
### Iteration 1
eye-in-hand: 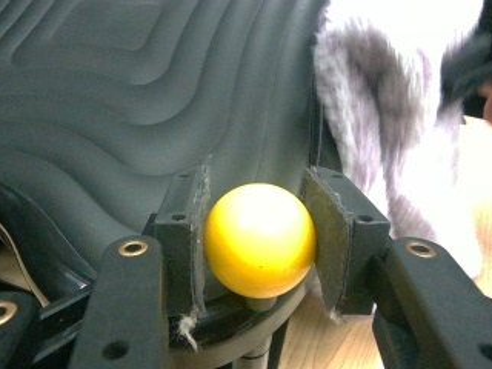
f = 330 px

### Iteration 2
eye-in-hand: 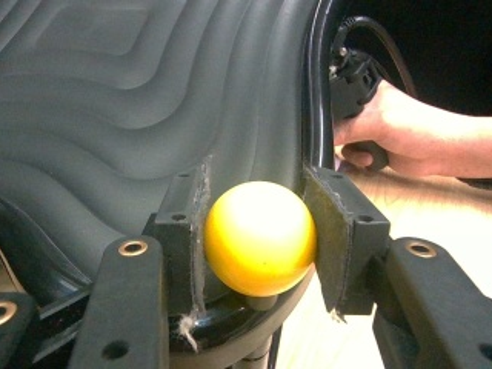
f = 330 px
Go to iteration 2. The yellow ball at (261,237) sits 0.089 m from the camera.
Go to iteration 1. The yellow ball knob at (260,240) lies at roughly 0.084 m from the camera.
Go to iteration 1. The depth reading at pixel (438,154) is 0.142 m.
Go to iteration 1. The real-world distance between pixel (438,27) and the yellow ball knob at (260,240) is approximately 0.113 m.
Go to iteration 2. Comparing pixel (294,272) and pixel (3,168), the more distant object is pixel (3,168).
